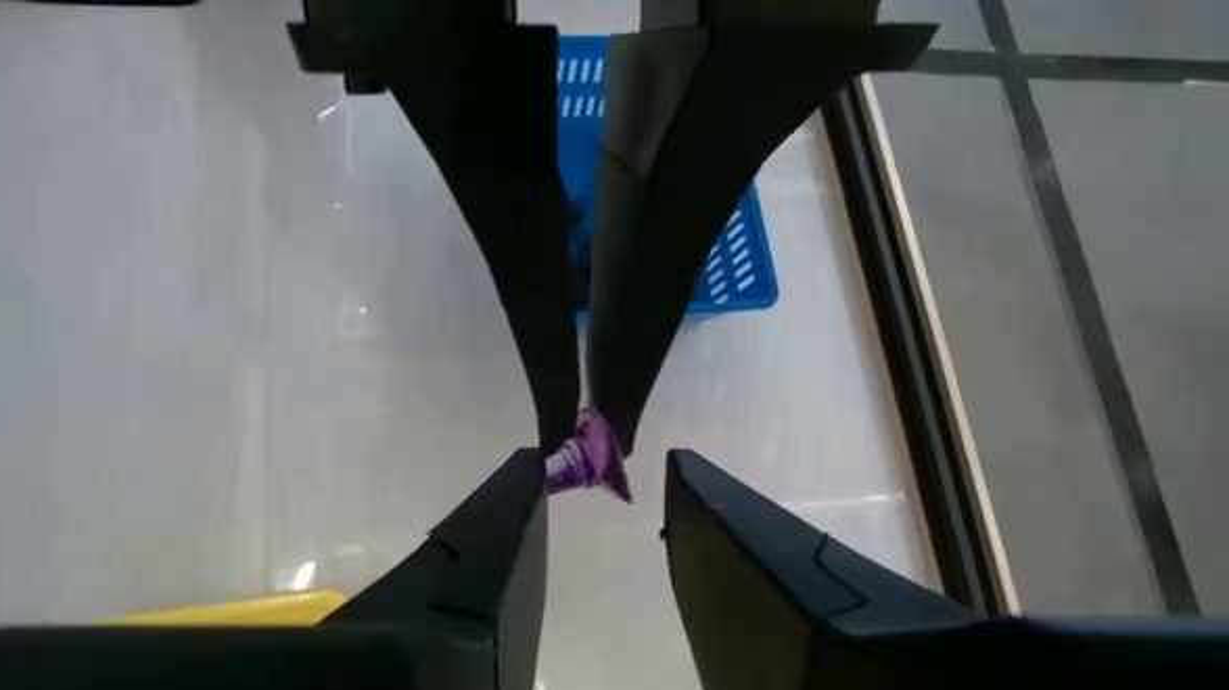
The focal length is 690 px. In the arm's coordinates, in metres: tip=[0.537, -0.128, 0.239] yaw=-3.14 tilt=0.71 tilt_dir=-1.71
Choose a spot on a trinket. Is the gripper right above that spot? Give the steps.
Trinket: pixel (586, 454)
Where the gripper would land: (518, 577)
Error right in the picture ~ -0.004 m
Error up in the picture ~ 0.008 m
Picture right, in the arm's axes = (cos(yaw), sin(yaw)) = (cos(-3.14), sin(-3.14)) = (-1.000, -0.002)
Picture up, in the arm's axes = (-sin(yaw), cos(yaw)) = (0.002, -1.000)
Move = error right * picture right + error up * picture up = -0.004 * (-1.000, -0.002) + 0.008 * (0.002, -1.000) = (0.004, -0.008) m
New position = tip + move = (0.537, -0.128) + (0.004, -0.008) = (0.541, -0.136) m
Distance to move = sqrt(0.004**2 + (-0.008)**2) = 0.009 m
Lined up (within 0.02 m)? 0.009 < 0.02, so yes
